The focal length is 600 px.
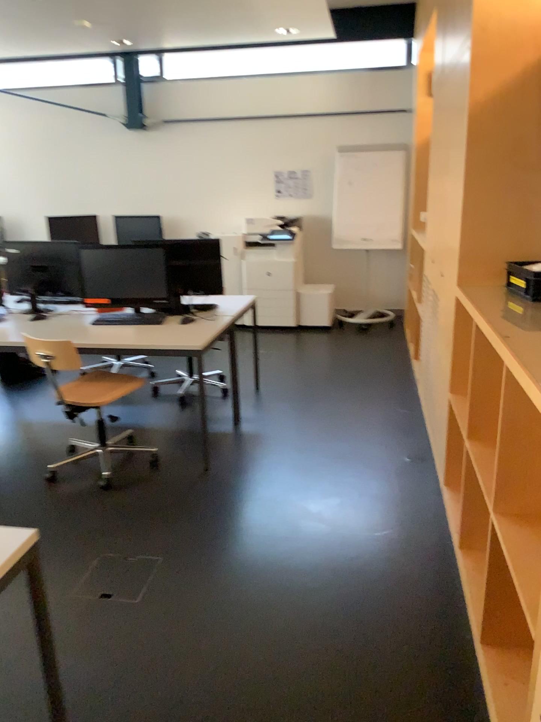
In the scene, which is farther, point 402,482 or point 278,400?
point 278,400

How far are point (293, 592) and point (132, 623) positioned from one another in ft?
2.01

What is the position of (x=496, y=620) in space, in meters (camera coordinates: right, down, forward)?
(0.73, 0.86, 1.92)

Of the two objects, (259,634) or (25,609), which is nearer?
(25,609)

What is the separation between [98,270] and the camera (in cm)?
366

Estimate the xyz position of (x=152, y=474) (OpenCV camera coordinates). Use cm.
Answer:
(-64, 66, 327)

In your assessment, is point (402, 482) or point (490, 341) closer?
point (490, 341)

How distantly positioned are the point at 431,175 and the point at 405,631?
1.96 metres

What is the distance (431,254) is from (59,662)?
2.32 m

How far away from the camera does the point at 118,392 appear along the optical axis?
324 centimetres

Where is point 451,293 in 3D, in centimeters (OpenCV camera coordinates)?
(80, -26, 264)

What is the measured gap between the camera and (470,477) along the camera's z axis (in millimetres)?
1956

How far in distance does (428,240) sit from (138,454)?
194 cm

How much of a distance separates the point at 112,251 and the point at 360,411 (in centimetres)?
194

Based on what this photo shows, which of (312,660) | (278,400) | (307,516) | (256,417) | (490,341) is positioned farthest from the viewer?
(278,400)

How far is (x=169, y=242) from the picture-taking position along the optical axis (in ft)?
12.7

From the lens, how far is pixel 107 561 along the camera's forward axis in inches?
100

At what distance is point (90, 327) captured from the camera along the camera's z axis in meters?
3.42

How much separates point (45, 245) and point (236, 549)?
8.35 ft

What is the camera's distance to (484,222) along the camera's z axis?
2.58 metres

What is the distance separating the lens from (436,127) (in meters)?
2.62

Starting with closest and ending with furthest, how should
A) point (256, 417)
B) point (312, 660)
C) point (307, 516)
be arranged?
point (312, 660) < point (307, 516) < point (256, 417)

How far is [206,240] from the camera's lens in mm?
3986
